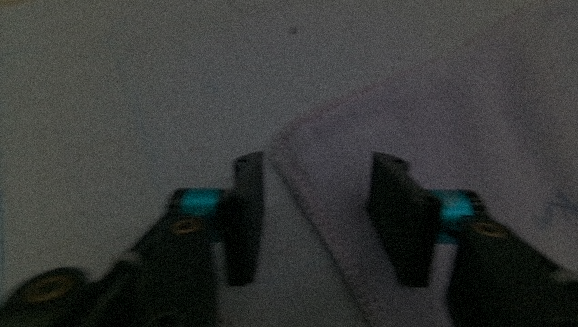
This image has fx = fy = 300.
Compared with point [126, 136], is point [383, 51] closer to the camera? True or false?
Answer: False.
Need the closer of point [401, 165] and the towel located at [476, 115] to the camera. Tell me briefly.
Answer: Depth-wise, of point [401, 165] and the towel located at [476, 115], the nearer is point [401, 165].
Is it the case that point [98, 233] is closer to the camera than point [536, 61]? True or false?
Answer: True.
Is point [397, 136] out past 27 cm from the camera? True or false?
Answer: False.
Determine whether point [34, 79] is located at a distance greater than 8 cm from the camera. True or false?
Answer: True.
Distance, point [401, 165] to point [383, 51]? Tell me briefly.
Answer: The direct distance between point [401, 165] and point [383, 51] works out to 9.4 cm.
